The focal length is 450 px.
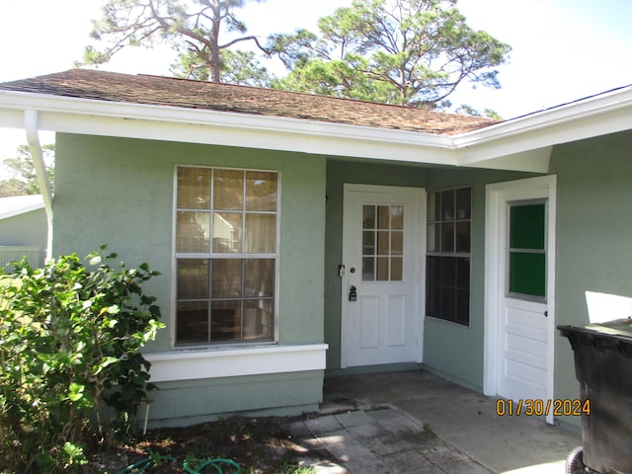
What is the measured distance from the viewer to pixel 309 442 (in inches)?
147

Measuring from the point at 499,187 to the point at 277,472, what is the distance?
11.6 ft

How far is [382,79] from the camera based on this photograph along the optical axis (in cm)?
1661

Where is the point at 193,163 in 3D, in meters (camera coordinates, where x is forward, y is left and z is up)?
(4.01, 1.09, 0.65)

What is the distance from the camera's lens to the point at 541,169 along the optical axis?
4328 mm

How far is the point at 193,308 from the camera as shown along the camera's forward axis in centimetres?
402

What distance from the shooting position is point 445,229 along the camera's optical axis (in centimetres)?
570

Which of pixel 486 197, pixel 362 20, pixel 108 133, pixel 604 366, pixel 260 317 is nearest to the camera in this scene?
pixel 604 366

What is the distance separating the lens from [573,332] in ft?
9.95

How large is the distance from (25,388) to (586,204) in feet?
14.8

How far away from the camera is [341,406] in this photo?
454 cm

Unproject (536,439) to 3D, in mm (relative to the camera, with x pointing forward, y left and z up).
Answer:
(3869, -1881, -1729)

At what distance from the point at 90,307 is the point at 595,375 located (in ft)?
10.8

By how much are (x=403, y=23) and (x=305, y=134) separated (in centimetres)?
1512

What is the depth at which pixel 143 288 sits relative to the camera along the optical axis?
3.88 meters

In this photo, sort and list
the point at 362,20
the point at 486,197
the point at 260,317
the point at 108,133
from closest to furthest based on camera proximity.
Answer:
1. the point at 108,133
2. the point at 260,317
3. the point at 486,197
4. the point at 362,20

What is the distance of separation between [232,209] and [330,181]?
70.0 inches

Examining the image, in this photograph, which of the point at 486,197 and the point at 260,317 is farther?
the point at 486,197

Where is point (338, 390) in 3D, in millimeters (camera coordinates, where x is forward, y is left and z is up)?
(5035, -246, -1703)

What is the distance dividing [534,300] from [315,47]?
14253mm

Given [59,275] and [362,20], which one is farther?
[362,20]

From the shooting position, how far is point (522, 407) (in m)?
4.56

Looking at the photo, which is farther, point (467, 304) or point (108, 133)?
point (467, 304)
